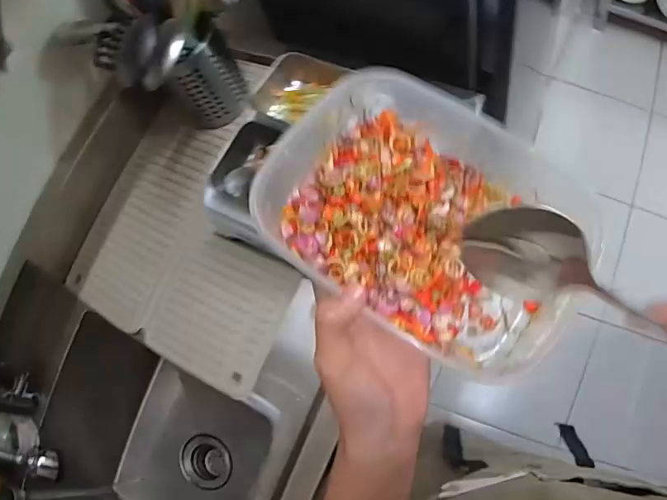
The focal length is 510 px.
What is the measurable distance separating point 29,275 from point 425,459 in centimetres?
68.6

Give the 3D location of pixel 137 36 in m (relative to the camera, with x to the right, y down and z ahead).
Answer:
(-0.252, -0.252, 0.553)

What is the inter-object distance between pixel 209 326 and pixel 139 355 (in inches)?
15.55

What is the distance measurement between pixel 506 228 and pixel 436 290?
0.147 m

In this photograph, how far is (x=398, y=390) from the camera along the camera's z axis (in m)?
0.307

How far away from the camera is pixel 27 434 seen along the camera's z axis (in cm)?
71.0

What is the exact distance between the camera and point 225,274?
758 mm

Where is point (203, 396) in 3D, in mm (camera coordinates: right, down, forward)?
(-274, 300, 989)

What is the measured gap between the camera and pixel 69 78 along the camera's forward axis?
722 mm

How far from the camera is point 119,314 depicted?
2.501 feet

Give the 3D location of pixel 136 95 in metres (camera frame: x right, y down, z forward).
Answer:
(-0.370, -0.271, 0.847)

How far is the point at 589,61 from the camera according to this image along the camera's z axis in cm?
157.8

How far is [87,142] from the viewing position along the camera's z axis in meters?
0.787

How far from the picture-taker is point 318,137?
0.339 meters

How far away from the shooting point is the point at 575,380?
1.272 meters
